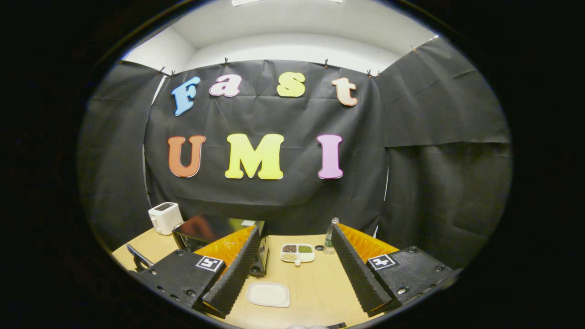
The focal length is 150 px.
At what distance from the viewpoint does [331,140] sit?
884 millimetres

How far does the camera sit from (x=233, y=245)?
3.98 inches

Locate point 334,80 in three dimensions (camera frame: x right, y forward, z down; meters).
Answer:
(0.316, 0.898, -0.752)

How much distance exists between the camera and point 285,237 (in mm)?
729

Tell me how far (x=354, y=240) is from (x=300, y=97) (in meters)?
0.98

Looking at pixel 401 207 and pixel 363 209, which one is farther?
pixel 363 209

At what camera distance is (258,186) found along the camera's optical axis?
0.84 meters

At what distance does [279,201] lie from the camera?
0.83 meters

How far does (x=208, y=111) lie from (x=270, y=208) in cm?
83.0

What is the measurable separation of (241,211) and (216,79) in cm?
108.2

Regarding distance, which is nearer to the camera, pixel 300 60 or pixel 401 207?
pixel 401 207

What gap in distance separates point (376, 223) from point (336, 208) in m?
0.40

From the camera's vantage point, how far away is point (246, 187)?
0.83 m

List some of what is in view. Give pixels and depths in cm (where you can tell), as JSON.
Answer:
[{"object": "oven", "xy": [215, 233], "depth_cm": 42.1}, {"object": "white plate", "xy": [268, 294]}]

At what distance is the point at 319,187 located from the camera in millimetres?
870

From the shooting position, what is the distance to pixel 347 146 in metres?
0.88

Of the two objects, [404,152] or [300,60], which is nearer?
[404,152]

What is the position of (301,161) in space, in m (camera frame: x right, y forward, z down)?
(0.048, 0.870, -0.039)
